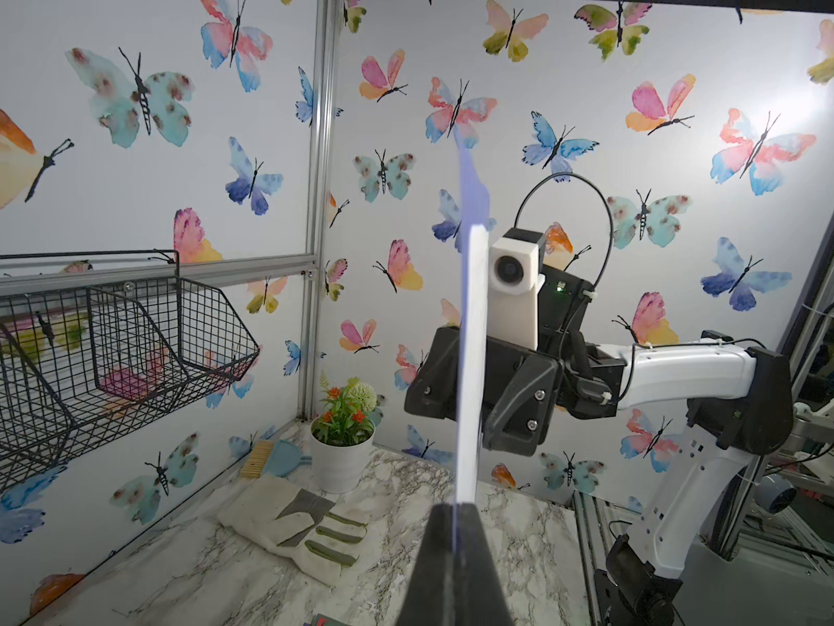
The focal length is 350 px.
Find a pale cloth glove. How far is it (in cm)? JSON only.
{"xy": [308, 529], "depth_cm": 61.8}
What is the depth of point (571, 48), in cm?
65.8
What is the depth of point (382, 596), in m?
0.541
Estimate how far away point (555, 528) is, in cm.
73.6
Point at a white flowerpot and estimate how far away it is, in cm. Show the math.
Position in the image: (339, 464)
Edge pixels: (312, 460), (366, 465)
Apparent size = sqrt((366 - 312)**2 + (465 - 460)**2) = 54 px
Actual size ~ 10.5 cm
Depth = focal length * actual size / apparent size = 350 * 10.5 / 54 = 68.1 cm
